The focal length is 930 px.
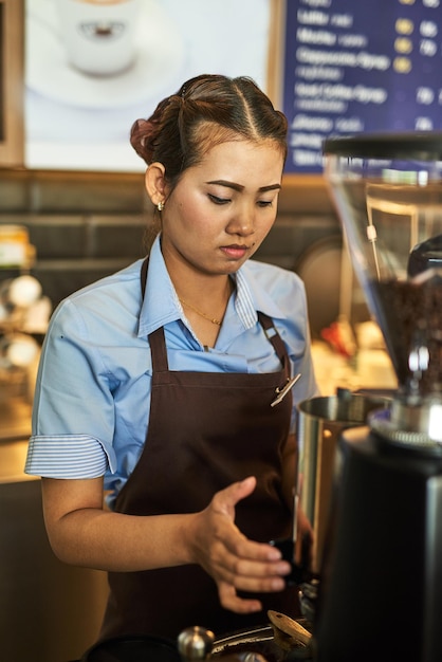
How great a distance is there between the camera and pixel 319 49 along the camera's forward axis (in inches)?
104

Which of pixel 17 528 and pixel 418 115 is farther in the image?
pixel 418 115

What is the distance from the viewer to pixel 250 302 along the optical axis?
4.45 ft

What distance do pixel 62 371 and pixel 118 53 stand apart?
4.47ft

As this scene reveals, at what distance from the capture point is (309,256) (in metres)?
2.88

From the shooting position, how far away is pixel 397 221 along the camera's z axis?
817 mm

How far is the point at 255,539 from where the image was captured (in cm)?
132

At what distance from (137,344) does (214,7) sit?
1458 mm

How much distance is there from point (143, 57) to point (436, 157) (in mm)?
1723

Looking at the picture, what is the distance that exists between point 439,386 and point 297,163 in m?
2.02

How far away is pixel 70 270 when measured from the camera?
251cm

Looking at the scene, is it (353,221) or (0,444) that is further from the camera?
(0,444)

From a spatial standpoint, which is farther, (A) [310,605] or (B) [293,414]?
(B) [293,414]

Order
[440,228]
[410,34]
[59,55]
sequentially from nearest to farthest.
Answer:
1. [440,228]
2. [59,55]
3. [410,34]

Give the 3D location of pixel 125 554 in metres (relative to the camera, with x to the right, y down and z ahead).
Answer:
(-0.11, 0.25, 1.03)

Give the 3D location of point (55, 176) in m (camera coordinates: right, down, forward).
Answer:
(-0.44, -0.41, 2.46)

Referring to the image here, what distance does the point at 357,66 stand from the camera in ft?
8.92

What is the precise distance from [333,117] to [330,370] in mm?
759

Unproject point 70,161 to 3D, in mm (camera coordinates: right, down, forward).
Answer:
(-372, -419, 2309)

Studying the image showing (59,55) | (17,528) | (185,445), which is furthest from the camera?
(59,55)

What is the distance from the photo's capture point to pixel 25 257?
2.30 metres

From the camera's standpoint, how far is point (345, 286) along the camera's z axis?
2936 mm

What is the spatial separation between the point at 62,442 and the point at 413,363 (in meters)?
0.50
